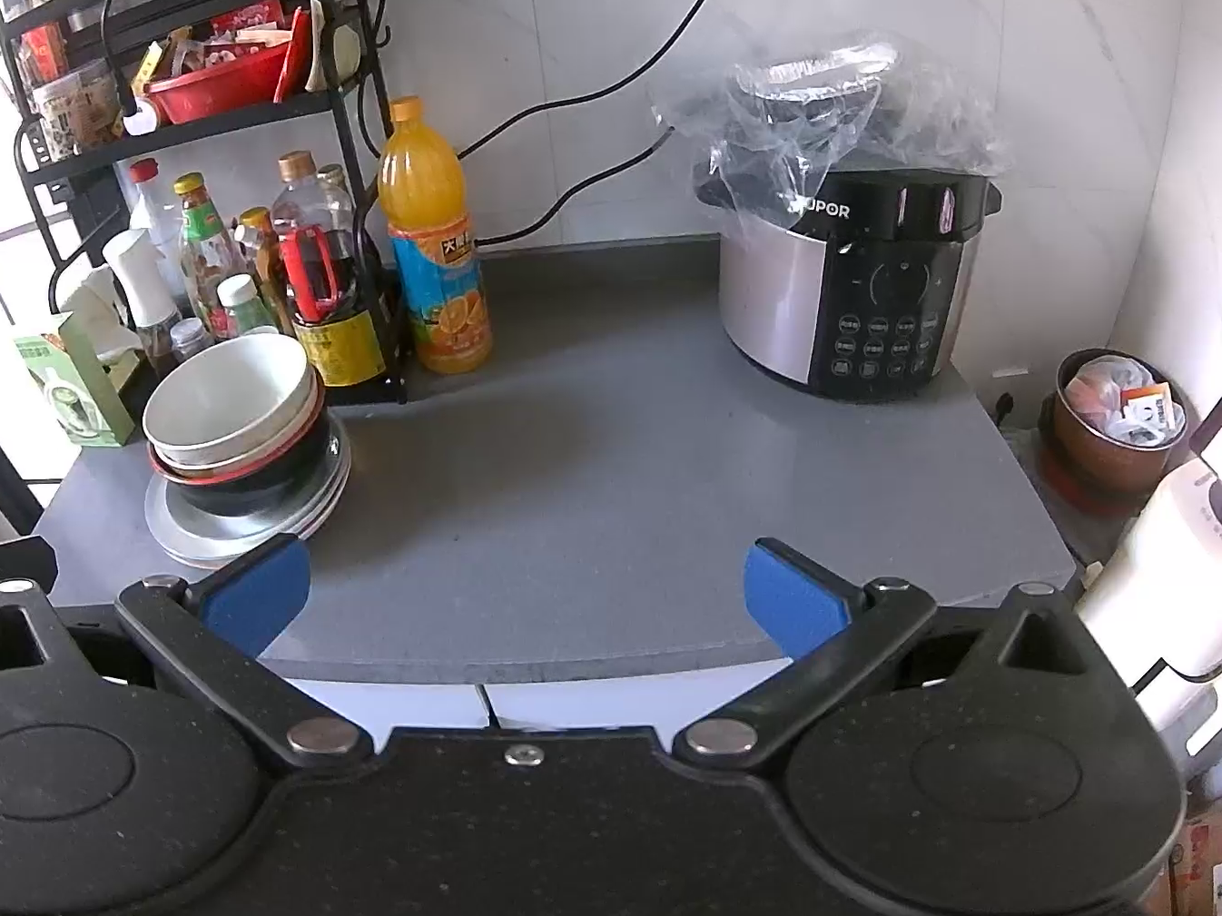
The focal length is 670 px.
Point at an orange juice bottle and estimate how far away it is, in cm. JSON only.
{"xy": [421, 178], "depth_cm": 61.4}
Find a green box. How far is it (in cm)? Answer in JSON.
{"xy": [78, 390], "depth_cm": 66.6}
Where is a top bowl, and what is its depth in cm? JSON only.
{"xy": [224, 403], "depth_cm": 59.3}
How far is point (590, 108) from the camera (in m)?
0.742
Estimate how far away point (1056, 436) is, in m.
0.776
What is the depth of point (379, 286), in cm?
70.8
